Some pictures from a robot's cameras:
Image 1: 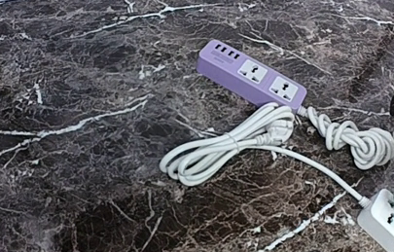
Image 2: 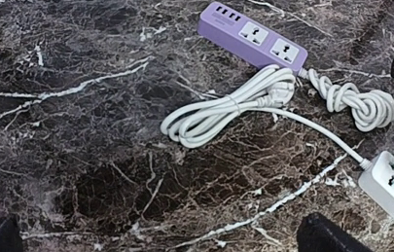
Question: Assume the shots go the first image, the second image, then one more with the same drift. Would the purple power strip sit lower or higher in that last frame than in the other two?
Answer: Higher.

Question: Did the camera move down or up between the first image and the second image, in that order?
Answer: Down.

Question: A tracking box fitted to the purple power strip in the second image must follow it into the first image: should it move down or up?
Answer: Down.

